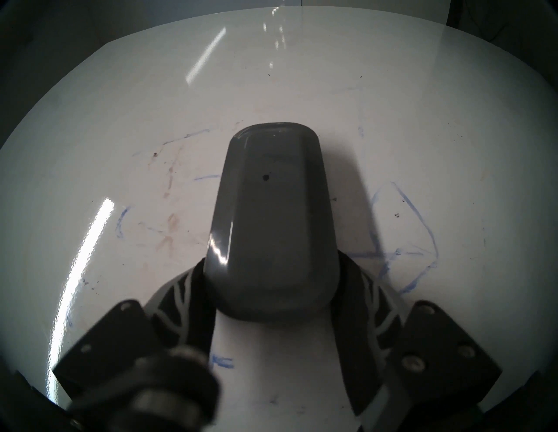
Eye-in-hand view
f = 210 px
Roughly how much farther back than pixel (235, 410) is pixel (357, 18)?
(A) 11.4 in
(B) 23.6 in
(A) 11.4 in
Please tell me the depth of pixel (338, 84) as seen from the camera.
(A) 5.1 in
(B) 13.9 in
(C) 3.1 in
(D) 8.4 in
(D) 8.4 in
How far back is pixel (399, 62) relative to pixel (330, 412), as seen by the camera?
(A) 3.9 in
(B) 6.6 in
(B) 6.6 in
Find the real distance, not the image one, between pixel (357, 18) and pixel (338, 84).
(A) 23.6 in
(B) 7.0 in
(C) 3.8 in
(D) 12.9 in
(D) 12.9 in
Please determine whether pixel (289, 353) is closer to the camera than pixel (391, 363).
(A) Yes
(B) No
(B) No
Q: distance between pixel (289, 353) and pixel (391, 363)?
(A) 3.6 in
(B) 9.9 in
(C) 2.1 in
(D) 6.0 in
(C) 2.1 in
